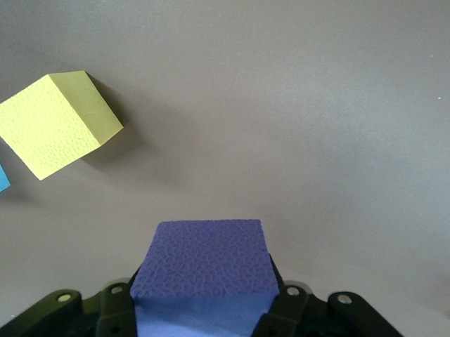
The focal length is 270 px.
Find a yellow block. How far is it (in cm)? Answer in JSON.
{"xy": [58, 119], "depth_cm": 19.8}
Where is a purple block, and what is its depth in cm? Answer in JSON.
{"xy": [205, 282], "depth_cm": 10.9}
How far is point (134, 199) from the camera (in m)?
0.30
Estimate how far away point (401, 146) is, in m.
0.29
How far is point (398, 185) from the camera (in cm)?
30.6
